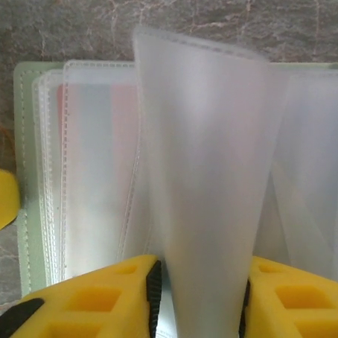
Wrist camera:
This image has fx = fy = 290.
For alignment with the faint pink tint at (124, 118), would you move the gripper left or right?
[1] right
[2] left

2

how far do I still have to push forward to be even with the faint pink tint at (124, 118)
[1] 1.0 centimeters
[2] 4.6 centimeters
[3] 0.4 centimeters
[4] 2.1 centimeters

4

